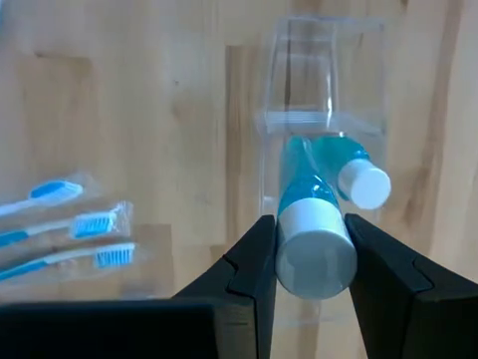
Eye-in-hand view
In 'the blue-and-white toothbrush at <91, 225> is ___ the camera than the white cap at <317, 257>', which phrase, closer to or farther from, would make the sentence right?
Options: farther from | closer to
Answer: farther from
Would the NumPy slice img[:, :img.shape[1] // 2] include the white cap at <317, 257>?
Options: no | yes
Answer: no
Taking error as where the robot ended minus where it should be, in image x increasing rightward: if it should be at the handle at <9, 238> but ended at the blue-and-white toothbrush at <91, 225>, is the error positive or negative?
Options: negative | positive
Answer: positive
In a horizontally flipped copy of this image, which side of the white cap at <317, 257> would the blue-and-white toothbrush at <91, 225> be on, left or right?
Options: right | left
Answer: right
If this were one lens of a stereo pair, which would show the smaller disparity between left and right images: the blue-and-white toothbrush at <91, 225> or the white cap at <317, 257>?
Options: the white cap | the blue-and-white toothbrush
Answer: the blue-and-white toothbrush
